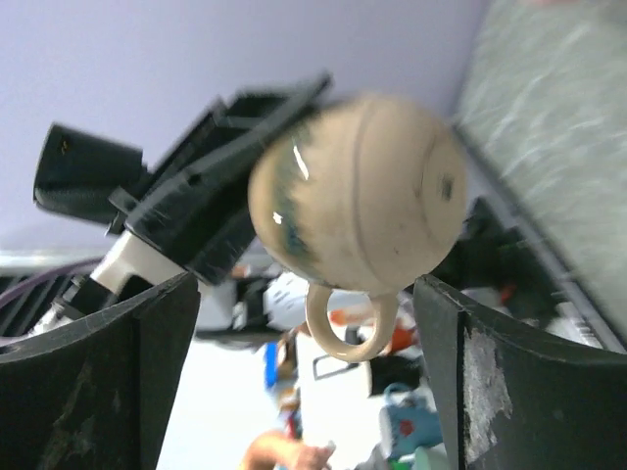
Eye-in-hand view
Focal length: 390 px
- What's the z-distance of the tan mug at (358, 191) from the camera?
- 14.9cm
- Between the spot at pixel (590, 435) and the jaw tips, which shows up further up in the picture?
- the jaw tips
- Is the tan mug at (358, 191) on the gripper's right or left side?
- right
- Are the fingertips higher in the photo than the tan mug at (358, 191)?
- no
